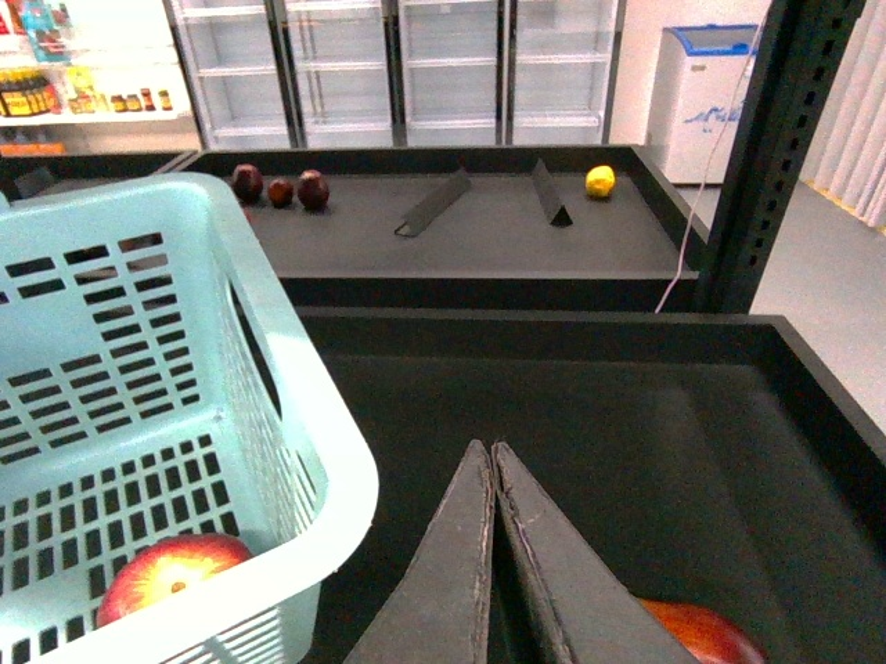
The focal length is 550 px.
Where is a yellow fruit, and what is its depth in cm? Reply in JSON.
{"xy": [598, 181], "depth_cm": 127.3}
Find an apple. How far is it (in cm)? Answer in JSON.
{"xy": [168, 570], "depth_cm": 28.2}
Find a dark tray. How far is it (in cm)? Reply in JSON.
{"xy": [623, 417], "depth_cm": 70.3}
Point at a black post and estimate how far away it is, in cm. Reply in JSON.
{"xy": [775, 139], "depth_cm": 64.3}
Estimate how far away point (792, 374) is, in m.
0.70
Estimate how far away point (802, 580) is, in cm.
51.1
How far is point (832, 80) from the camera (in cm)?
59.9
